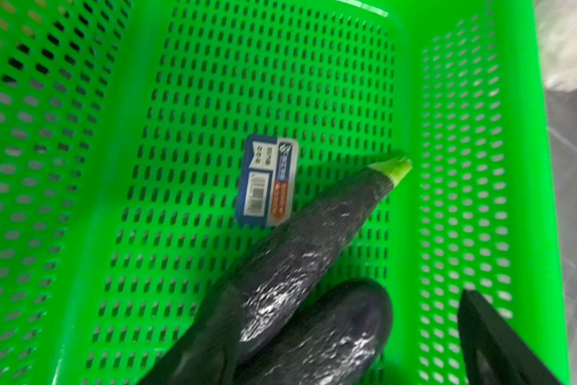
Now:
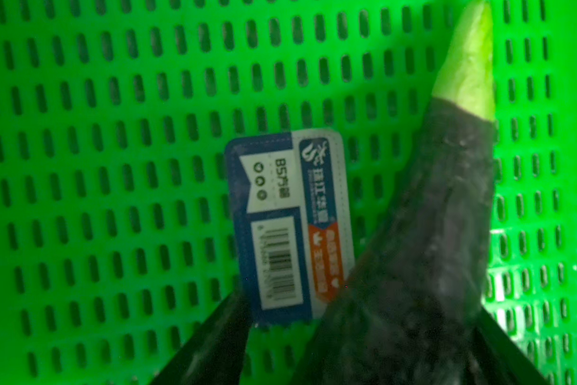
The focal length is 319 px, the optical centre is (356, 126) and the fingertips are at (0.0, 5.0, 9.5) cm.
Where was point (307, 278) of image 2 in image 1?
[268, 204]
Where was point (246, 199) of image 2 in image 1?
[250, 161]
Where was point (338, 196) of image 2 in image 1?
[291, 170]
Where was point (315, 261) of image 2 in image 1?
[274, 196]
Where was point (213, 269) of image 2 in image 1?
[225, 190]
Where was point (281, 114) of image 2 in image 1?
[274, 129]
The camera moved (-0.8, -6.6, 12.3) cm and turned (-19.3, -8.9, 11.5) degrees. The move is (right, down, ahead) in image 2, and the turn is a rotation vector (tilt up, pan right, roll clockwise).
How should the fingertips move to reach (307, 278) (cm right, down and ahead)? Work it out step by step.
Match in image 1: (268, 204)
Lens distortion: small
Corrected for the turn = (268, 204) rotated by (19.3, 8.9, -11.5) degrees = (327, 105)
Shift in y = 105 - 278 = -173 px
Pixels from centre = 105 - 126 = -21 px
Depth = (focal length * move down - pixels from centre * move ahead) / shift = (319 * (-6.6) - (-21) * 12.3) / (-173) = (-2105.4 - (-258.3)) / (-173) = -1847.1 / (-173) = 10.7 cm
Right of the camera ~ -1.6 cm
Down from the camera ~ 4.8 cm
Offset = (right, down, depth) - fingertips = (-1.6, 4.8, 10.7) - (0.0, 5.0, 9.5) = (-1.6, -0.2, 1.2) cm
Between the fingers? maybe
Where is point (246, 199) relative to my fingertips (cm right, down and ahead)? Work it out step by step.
Match in image 1: (250, 161)
Lens distortion: small
Corrected for the turn = (250, 161) rotated by (19.3, 8.9, -11.5) degrees = (300, 69)
Shift in y = 69 - 199 = -130 px
Pixels from centre = 69 - 126 = -57 px
Depth = (focal length * move down - pixels from centre * move ahead) / shift = (319 * (-6.6) - (-57) * 12.3) / (-130) = (-2105.4 - (-701.1)) / (-130) = -1404.3 / (-130) = 10.8 cm
Right of the camera ~ -3.7 cm
Down from the camera ~ 2.3 cm
Offset = (right, down, depth) - fingertips = (-3.7, 2.3, 10.8) - (0.0, 5.0, 9.5) = (-3.7, -2.7, 1.3) cm
Between the fingers? no
